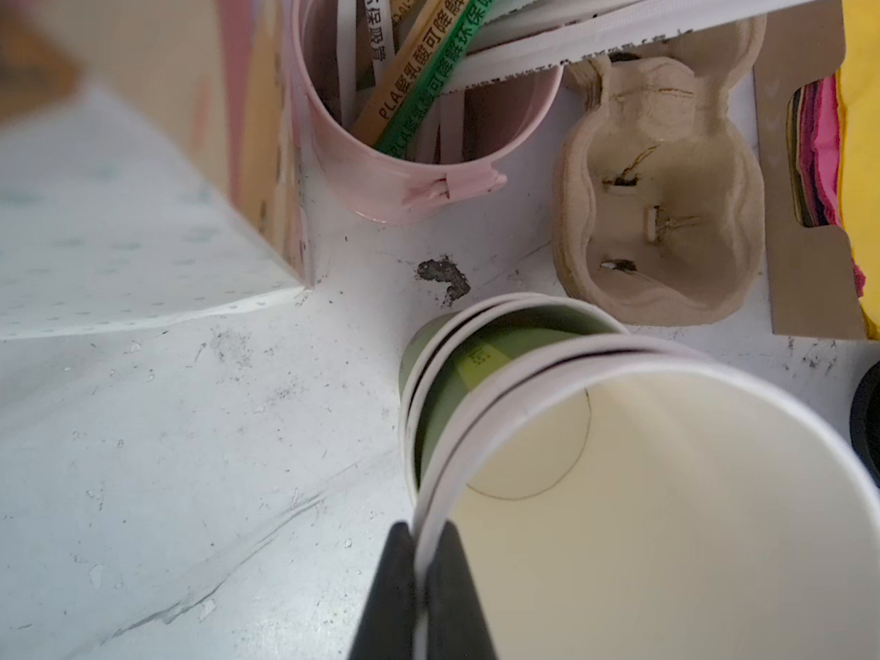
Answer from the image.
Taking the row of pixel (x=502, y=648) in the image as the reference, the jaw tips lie above it.
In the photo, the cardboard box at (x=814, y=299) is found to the right of the gripper.
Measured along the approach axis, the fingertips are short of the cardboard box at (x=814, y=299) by 0.19 metres.
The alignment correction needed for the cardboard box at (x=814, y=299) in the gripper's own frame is 0.24 metres to the right and 0.05 metres down.
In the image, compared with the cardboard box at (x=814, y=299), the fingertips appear lower.
